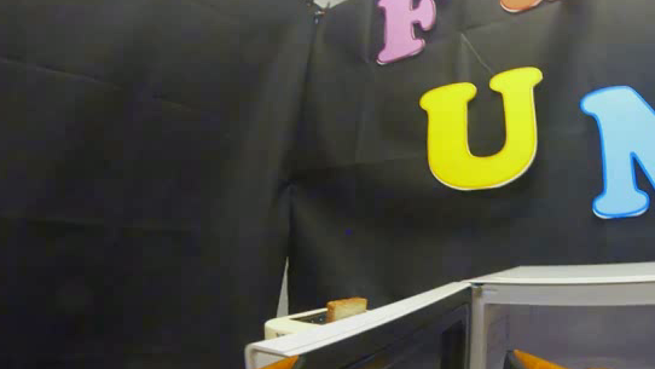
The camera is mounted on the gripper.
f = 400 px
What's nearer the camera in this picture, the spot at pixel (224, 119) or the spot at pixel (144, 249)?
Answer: spot at pixel (144, 249)
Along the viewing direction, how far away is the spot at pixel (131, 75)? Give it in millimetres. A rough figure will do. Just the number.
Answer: 926
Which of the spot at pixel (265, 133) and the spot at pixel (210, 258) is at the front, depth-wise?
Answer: spot at pixel (210, 258)
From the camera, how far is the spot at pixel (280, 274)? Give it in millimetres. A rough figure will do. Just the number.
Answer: 1117
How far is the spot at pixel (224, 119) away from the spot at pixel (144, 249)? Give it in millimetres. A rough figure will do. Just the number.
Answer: 462
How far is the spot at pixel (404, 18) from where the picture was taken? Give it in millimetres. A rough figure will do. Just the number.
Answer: 1117
